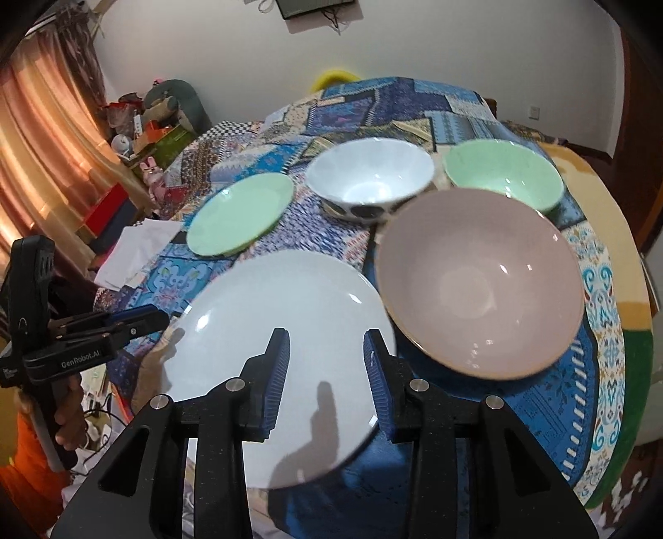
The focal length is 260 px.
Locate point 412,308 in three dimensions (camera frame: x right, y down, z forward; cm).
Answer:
(6.0, 2.2, 16.6)

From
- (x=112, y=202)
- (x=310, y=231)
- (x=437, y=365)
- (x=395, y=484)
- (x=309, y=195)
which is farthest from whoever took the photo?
(x=112, y=202)

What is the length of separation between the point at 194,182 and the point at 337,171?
2.667 feet

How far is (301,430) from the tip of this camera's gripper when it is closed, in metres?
0.066

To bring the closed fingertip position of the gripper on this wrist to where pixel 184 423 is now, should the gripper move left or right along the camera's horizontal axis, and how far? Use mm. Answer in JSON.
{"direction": "left", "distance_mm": 44}

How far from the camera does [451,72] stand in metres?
0.958

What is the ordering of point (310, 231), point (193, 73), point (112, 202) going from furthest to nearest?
point (193, 73), point (112, 202), point (310, 231)

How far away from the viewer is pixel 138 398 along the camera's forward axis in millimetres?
205

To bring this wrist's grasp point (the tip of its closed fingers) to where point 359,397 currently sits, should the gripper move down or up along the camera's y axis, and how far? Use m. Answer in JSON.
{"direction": "down", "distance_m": 0.038}

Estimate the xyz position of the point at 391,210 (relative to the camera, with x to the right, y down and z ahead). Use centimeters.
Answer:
(6.4, -6.3, 23.6)

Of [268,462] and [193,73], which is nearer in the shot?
[268,462]

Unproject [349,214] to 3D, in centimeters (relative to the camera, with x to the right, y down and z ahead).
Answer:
(2.5, -6.2, 25.3)

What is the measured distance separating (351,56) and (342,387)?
1.549 m

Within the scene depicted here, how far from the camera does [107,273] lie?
0.634m

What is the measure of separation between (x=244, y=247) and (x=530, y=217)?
308 millimetres

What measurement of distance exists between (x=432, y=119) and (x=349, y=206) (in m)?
0.384

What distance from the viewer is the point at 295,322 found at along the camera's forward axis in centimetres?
19.9

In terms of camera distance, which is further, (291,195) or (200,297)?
(291,195)

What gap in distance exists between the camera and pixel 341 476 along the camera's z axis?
0.406 ft

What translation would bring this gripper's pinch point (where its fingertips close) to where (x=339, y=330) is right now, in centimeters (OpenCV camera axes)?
(1.0, 0.2, 4.9)

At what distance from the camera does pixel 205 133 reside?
2.822 ft

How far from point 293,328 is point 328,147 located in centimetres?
36.1

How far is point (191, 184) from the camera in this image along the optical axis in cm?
87.7

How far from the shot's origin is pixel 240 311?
221 mm

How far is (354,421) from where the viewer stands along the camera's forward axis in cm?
13.5

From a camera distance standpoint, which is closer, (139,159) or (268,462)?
(268,462)

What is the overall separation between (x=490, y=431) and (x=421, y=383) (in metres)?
0.029
